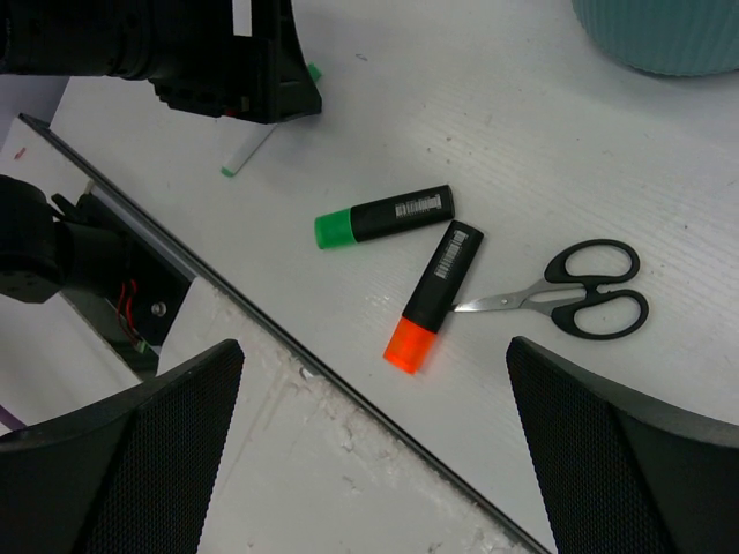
Operator: What's the approach-axis offset to the metal strip at pixel [127, 204] from the fingertips? I need it in mm. Return JSON.
Robot: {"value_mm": 278}
Operator: How far forward, along the gripper's axis, is the scissors at pixel [558, 279] from the tips of the jaws? I need it in mm. Return JSON.
Robot: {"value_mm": 94}
Operator: my fingertips and the orange highlighter at pixel [430, 305], less than 80mm apart? Return JSON.
Robot: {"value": false}
Operator: State whether the metal strip at pixel [127, 204] appears left or right of the gripper. Return JSON.
Robot: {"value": "left"}
Operator: The scissors at pixel [558, 279], relative to the gripper: left side or right side? Return JSON.
Robot: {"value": "right"}
